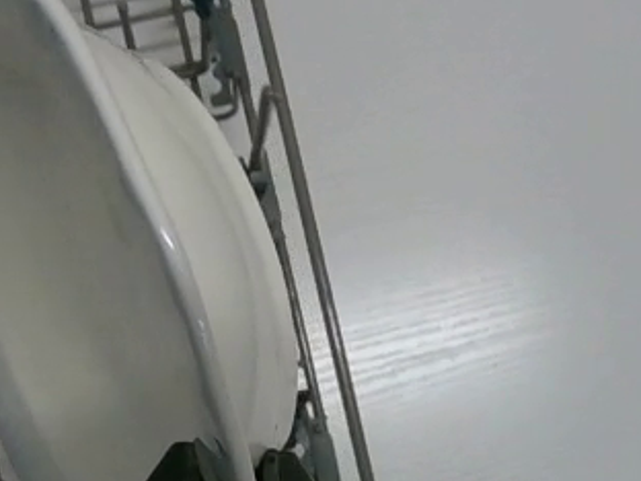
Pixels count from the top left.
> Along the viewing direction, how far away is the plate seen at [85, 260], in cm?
roughly 19.8 centimeters
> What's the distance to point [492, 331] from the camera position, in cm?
roughly 42.9 centimeters
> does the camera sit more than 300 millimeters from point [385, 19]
yes
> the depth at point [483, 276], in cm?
roughly 43.5 centimeters
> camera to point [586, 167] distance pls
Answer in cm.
roughly 45.6 centimeters
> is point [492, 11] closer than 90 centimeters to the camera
yes
